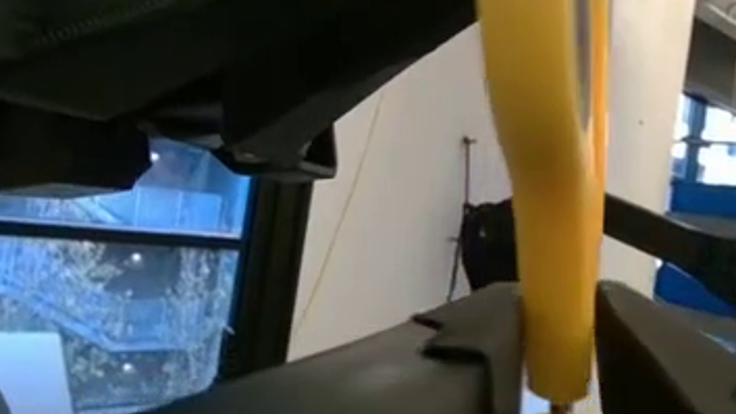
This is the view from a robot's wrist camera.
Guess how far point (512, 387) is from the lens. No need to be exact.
9 centimetres.
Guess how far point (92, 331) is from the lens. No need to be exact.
340 centimetres.
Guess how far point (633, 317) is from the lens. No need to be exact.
9 centimetres.
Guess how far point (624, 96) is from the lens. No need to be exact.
314 centimetres.
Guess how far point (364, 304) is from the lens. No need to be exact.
348 centimetres.
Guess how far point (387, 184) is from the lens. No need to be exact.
348 centimetres.
